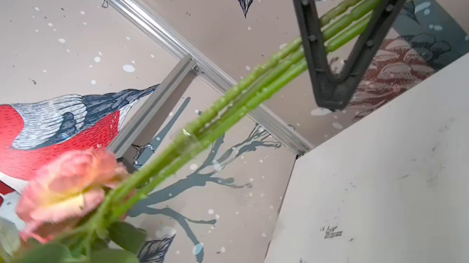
the pink rose @ x=66, y=191 how wide
In mm, please. Return JSON. Answer: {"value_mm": 44}
